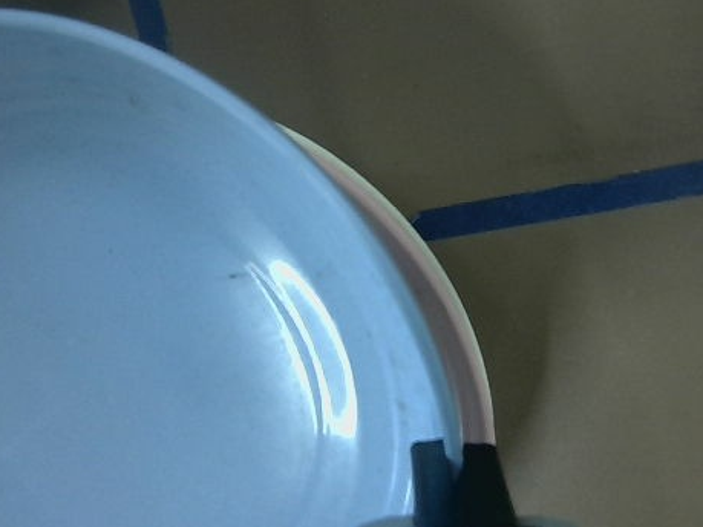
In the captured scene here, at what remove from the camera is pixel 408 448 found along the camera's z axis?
7.06 inches

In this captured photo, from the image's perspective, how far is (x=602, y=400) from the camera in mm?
219

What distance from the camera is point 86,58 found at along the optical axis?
16.1cm

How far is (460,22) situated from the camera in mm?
199

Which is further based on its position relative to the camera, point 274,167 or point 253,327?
point 253,327

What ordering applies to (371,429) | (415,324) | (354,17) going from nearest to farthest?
(415,324)
(371,429)
(354,17)

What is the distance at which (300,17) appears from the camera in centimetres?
21.0

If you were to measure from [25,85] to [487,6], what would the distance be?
122 millimetres

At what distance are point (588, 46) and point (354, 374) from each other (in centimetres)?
11.0

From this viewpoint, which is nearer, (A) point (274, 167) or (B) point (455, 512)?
(B) point (455, 512)

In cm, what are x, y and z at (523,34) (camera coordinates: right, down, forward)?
(4.8, -6.5, 19.6)

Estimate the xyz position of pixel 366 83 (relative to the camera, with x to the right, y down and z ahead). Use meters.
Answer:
(0.005, -0.054, 0.210)

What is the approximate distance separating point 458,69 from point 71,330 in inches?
5.17

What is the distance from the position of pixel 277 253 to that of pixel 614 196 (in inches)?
3.85

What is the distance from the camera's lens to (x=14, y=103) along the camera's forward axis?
0.583ft

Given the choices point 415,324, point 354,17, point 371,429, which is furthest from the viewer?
point 354,17

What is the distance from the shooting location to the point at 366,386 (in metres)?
0.18

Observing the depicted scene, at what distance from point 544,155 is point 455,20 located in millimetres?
46

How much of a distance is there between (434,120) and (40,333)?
0.414 feet

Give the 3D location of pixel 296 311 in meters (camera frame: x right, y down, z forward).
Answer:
(-0.015, 0.013, 0.194)

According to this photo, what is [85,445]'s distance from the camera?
208mm

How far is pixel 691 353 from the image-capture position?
20.8cm

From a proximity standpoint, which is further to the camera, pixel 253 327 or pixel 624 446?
pixel 624 446
